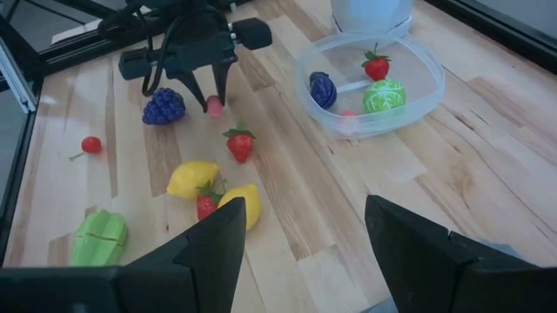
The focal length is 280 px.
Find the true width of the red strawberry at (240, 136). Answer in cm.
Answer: approximately 3.5 centimetres
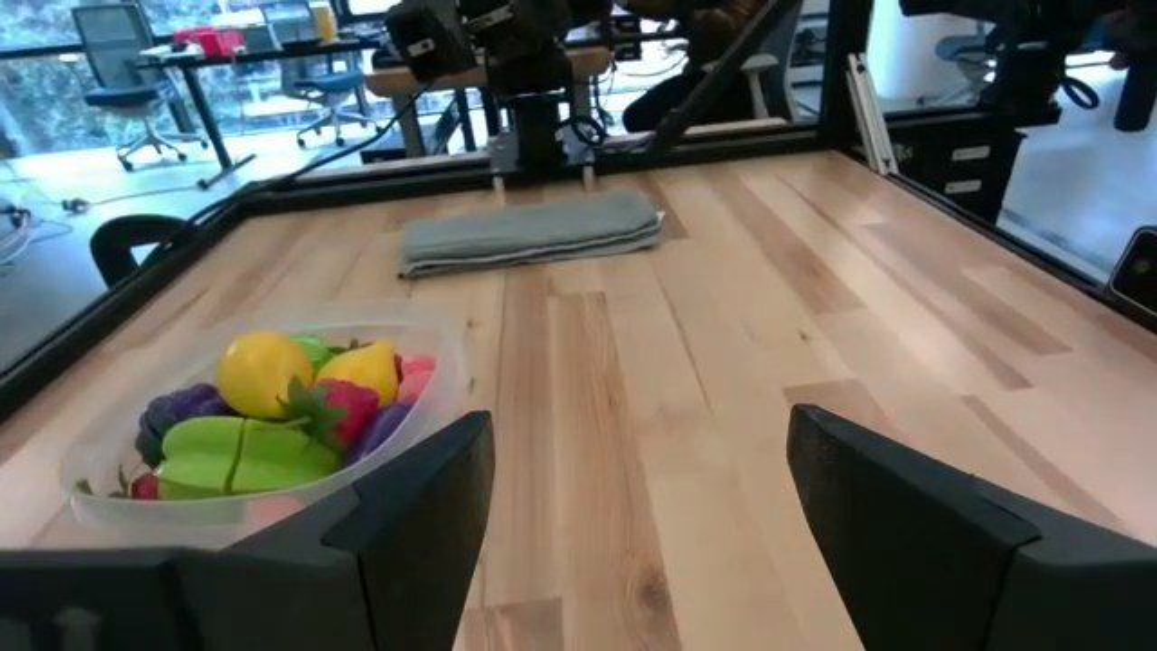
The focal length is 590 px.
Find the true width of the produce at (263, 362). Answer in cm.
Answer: approximately 4.2 centimetres
